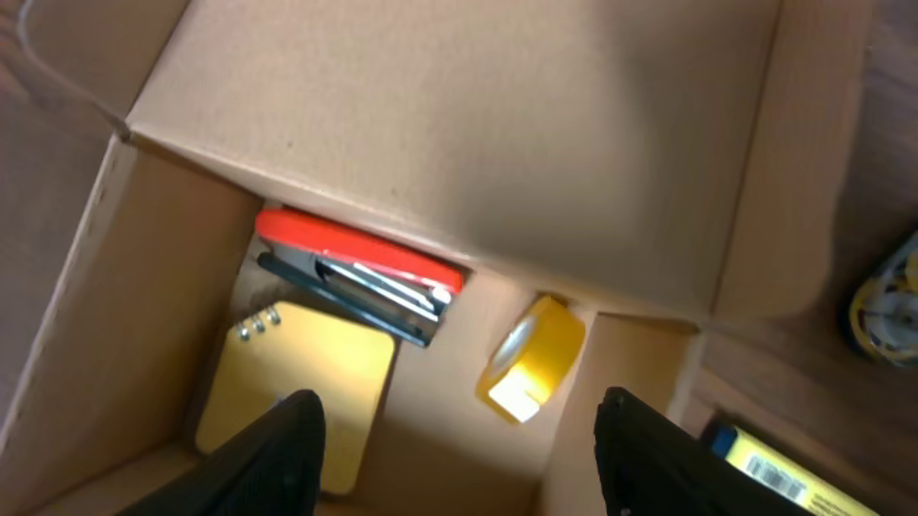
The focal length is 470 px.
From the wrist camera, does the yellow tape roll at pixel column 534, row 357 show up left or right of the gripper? Right, no doubt.
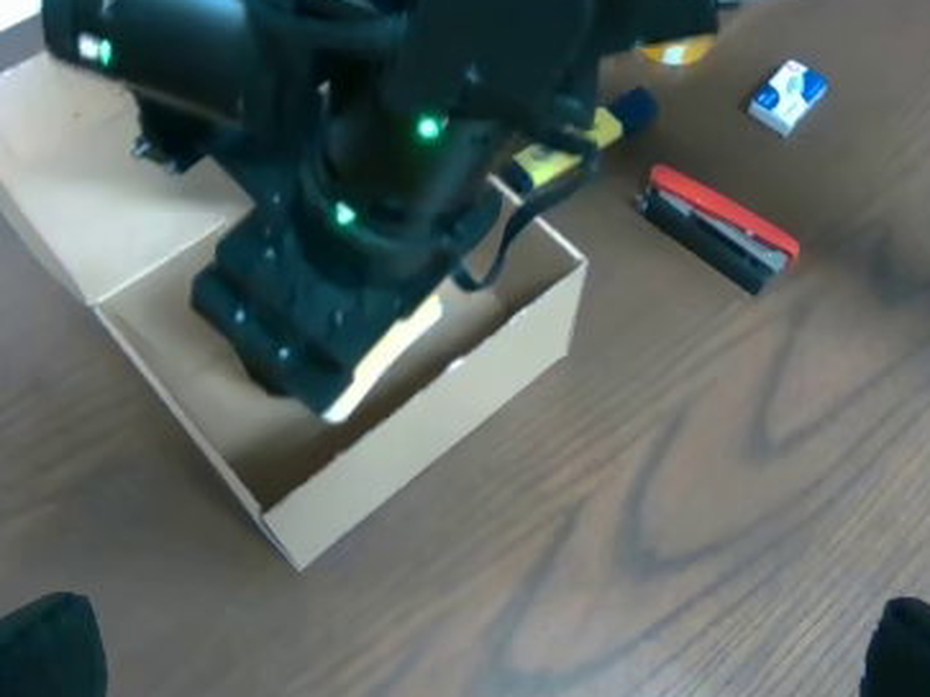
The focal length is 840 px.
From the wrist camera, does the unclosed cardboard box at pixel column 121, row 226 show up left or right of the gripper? Left, no doubt.
